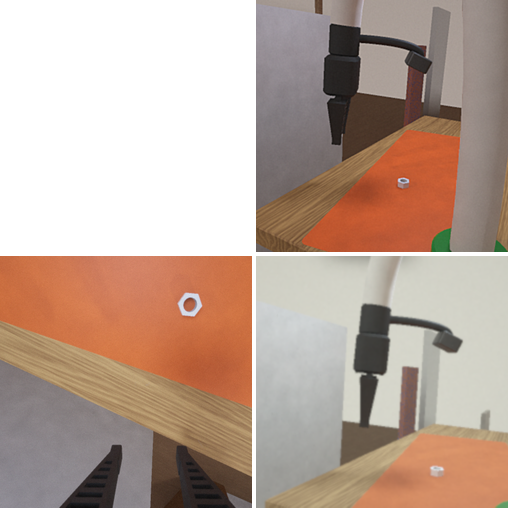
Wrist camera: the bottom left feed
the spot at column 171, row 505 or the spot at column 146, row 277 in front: The spot at column 146, row 277
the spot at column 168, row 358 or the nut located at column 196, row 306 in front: The nut located at column 196, row 306
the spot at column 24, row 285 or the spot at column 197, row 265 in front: The spot at column 197, row 265
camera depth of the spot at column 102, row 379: 9 inches
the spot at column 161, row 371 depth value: 8 inches
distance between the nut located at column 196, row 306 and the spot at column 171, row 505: 61 inches
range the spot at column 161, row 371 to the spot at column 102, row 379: 3 inches
